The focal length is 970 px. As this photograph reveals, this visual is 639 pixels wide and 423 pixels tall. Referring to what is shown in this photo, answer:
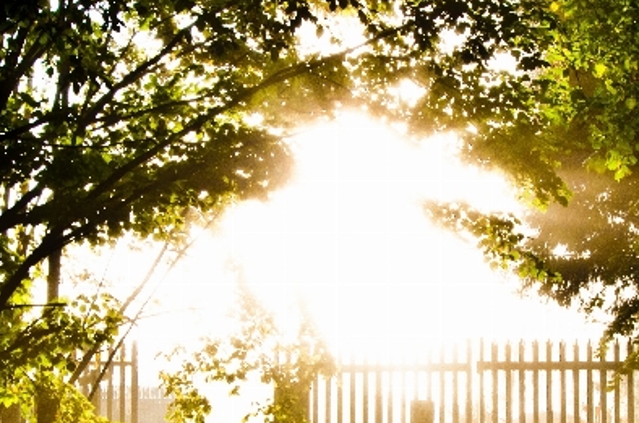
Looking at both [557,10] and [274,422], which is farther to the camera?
[274,422]

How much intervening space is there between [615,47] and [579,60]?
0.78ft

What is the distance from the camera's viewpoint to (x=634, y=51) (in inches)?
243

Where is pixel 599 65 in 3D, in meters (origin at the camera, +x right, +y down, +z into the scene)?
(1.80, -0.94, 6.21)

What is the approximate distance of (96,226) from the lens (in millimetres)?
4818

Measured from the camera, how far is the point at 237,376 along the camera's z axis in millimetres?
7806

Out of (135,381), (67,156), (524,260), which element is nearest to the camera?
(67,156)

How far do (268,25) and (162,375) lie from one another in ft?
13.2

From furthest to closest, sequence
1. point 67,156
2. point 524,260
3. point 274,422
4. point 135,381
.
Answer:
point 135,381
point 274,422
point 524,260
point 67,156

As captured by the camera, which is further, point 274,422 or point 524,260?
point 274,422

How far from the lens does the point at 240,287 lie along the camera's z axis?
7.94m

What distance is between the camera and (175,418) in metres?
7.83

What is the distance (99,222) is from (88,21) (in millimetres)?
1016

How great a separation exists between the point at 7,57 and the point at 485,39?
2.97 m

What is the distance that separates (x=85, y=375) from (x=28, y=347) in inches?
234

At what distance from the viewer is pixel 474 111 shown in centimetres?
536

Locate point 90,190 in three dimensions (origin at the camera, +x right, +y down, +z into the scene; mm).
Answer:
(-1159, -102, 5040)

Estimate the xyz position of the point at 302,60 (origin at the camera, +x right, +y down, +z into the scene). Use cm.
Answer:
(-9, -87, 575)

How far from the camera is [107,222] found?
4859mm

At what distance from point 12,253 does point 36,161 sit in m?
0.86

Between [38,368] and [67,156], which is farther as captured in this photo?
[38,368]

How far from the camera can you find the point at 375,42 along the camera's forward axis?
16.2 feet

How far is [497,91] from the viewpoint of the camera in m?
5.35
